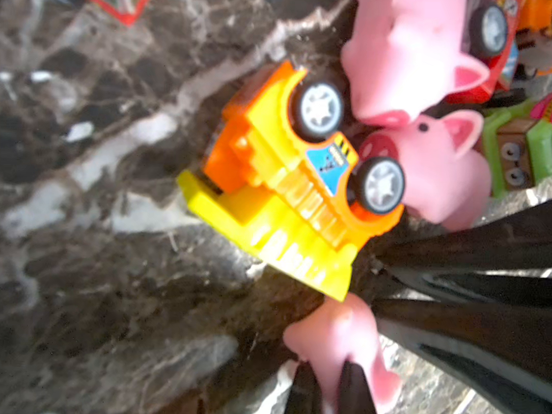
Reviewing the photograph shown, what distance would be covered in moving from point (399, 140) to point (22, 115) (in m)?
0.083

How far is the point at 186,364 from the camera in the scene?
0.101 meters

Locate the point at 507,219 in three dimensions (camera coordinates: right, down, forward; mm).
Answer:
(65, 3, 86)

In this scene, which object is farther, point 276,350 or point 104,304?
point 276,350

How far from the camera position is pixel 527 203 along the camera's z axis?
0.151 m

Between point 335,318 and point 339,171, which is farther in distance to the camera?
point 335,318

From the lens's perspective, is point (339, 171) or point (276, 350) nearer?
point (339, 171)

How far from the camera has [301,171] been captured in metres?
0.073

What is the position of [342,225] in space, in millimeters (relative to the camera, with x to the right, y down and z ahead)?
(16, 4, 79)

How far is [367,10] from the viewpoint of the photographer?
0.278 feet

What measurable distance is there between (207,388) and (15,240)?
58mm

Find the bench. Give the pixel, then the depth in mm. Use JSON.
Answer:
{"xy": [12, 184], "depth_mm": 79}

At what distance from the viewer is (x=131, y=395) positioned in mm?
97

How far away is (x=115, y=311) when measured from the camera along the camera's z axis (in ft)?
0.300

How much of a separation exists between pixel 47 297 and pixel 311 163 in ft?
0.210

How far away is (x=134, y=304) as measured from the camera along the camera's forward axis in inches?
3.65

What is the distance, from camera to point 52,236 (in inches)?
3.30

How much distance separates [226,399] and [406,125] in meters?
0.090
